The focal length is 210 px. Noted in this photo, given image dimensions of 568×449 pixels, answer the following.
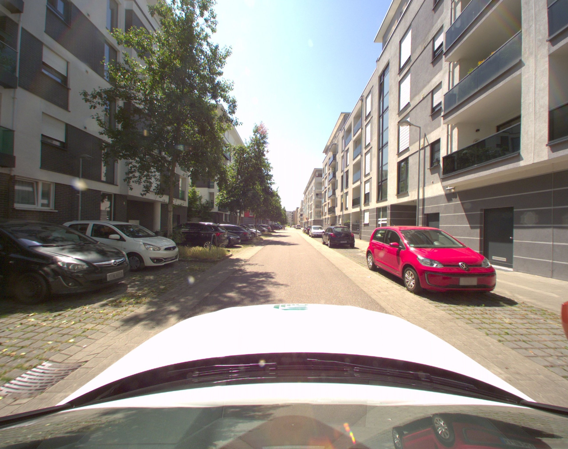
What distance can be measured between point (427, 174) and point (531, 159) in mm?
5680

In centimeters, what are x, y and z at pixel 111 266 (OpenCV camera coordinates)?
(-398, 96, 479)

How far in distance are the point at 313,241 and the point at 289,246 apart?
181 inches

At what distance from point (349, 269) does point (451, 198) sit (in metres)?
6.71

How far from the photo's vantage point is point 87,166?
36.1 feet

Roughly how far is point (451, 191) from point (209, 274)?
11.0 m

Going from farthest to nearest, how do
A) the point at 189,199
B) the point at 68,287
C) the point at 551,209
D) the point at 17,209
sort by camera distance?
the point at 189,199
the point at 17,209
the point at 551,209
the point at 68,287

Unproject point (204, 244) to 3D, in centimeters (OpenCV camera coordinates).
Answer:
(-443, 110, 1132)

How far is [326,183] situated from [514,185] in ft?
124

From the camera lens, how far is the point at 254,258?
9.49 metres

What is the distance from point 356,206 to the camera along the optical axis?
25.3 metres

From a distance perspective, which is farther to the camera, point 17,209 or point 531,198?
point 17,209

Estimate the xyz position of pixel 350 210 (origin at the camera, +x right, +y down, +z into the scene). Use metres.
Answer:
(7.67, -1.52, 26.05)

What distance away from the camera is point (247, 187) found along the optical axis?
20843 millimetres

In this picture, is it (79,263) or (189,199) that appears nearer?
(79,263)

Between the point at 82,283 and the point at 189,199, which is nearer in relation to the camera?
the point at 82,283

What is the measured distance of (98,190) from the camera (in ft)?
38.4

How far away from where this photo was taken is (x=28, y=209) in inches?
335

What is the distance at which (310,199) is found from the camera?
74.7 m

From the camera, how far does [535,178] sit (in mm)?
6506

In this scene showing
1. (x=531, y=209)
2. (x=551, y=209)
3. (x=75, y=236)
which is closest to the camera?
(x=75, y=236)

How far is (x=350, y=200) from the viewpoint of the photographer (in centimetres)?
2611

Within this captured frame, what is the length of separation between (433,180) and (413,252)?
8.45 m
